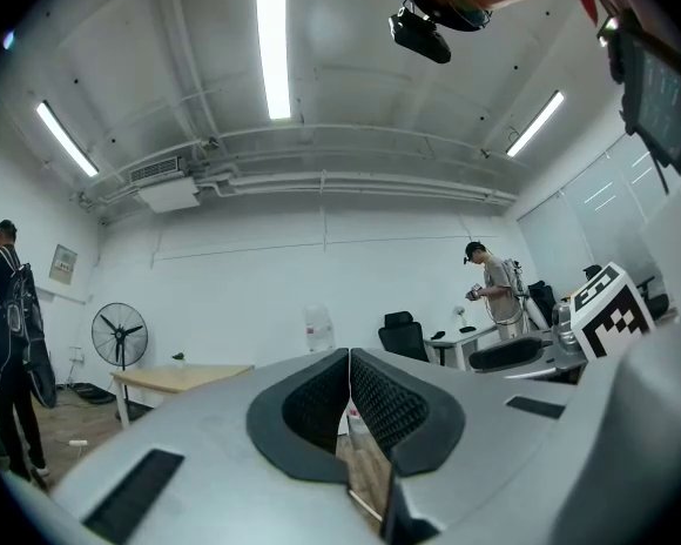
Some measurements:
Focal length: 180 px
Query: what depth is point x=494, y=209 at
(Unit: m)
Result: 2.986 meters
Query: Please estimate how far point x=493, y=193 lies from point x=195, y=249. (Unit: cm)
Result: 472.0 centimeters
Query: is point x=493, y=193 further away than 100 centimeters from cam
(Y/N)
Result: Y
